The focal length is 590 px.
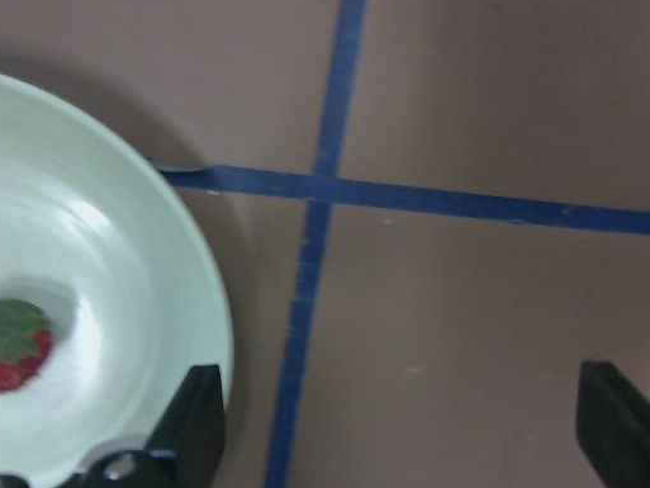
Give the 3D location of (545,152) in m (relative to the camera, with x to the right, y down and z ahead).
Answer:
(0.087, -0.036, 0.228)

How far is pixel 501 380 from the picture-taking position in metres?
0.25

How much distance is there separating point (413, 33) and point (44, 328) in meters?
0.17

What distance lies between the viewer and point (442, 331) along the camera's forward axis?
0.24m

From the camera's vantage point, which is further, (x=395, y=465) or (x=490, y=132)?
(x=395, y=465)

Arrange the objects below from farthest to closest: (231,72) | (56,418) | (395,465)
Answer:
(395,465) > (56,418) > (231,72)

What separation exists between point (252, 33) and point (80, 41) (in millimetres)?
59

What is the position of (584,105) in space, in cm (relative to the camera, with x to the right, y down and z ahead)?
(10.1, -5.4, 22.5)

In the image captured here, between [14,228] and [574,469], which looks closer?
[14,228]

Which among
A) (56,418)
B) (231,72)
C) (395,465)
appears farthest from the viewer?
(395,465)

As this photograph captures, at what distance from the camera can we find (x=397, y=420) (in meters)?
0.26

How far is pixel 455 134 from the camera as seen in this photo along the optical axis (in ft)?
0.73

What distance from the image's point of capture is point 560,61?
0.22 meters

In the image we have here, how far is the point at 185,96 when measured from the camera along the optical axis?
214mm

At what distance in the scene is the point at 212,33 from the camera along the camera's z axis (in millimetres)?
209

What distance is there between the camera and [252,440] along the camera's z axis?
0.827ft

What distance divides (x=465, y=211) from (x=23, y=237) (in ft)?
0.54

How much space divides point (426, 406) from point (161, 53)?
17.5 centimetres

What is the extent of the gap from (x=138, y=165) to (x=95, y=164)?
1.9cm

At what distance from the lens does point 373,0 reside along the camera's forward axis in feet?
0.69

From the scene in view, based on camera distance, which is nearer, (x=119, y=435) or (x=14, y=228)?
(x=14, y=228)

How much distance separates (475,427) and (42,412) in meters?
0.18

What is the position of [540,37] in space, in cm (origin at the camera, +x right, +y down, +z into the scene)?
(8.1, -7.7, 21.7)
